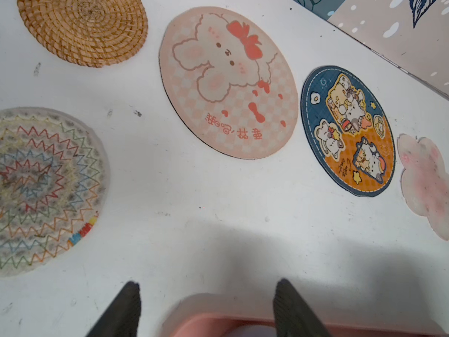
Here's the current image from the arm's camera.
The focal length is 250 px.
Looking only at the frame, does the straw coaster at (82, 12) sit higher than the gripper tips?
yes
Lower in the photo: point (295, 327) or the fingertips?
point (295, 327)
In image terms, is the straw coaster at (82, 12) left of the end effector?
yes
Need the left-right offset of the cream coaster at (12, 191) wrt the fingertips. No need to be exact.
left by 13 cm
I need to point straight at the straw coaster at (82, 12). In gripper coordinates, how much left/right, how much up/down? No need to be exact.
left by 11 cm and up by 9 cm
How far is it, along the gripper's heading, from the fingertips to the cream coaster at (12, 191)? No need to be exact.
approx. 8 cm
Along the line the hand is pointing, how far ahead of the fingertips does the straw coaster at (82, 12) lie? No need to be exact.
approx. 19 cm
